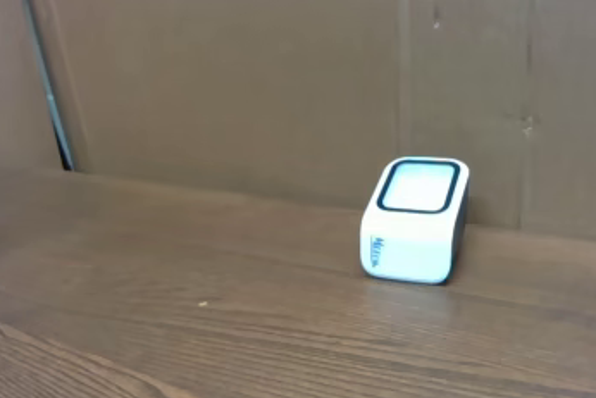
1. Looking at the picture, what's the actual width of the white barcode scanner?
roughly 9.3cm
